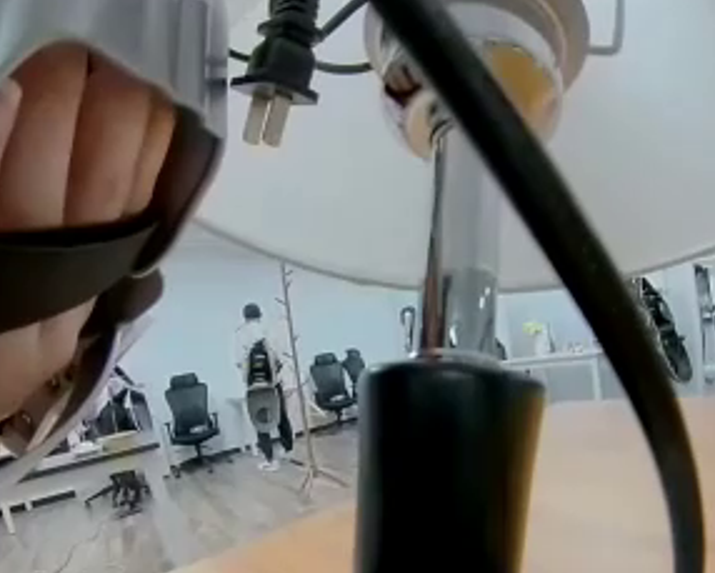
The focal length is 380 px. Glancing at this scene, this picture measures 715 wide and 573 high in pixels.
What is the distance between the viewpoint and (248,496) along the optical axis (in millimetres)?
2686

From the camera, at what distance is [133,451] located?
1195 mm

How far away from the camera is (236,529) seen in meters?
2.054

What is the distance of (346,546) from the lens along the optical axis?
273 mm

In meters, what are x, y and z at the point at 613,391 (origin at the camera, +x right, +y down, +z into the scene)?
(1.913, 0.702, 2.350)

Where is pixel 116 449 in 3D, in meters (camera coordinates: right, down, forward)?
(-0.900, 0.529, 1.207)

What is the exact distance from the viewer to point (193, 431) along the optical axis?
4.092 m

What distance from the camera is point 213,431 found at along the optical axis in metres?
4.119

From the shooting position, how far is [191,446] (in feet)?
13.573

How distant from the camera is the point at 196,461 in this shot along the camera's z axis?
404.9 centimetres

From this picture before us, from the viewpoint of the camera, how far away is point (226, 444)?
4298mm
